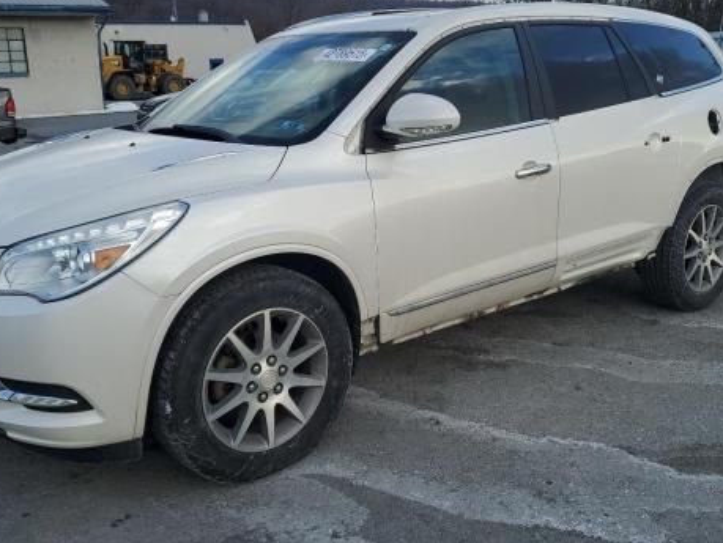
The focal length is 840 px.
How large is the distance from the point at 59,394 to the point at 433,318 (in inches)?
66.9

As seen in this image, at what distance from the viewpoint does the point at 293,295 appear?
325 cm

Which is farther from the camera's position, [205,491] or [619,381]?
[619,381]

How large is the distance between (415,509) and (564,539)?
54 cm

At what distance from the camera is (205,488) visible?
3.27 m

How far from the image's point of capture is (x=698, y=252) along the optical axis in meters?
5.12

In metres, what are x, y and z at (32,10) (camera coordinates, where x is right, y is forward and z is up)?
(-9.88, 24.94, 7.85)

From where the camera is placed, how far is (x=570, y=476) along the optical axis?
130 inches

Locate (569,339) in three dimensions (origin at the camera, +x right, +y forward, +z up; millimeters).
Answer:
(1187, 4835, -385)

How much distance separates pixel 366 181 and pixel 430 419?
1141mm

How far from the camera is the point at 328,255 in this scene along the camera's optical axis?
11.0 ft

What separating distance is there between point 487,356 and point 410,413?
835 mm

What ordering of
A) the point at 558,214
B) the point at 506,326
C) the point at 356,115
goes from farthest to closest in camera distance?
1. the point at 506,326
2. the point at 558,214
3. the point at 356,115

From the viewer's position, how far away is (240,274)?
3.15 metres

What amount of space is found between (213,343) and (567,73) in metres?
2.46

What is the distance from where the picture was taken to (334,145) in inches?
136

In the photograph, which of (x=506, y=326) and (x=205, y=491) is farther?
(x=506, y=326)

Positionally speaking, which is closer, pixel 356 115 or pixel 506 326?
pixel 356 115

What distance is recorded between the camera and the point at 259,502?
3.17 metres

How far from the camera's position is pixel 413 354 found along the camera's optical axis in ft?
15.2

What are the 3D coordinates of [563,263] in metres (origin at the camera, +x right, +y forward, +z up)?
(1.03, 4.33, 0.04)

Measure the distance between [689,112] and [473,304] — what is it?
1.98 meters

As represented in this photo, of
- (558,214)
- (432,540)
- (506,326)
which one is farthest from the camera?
(506,326)
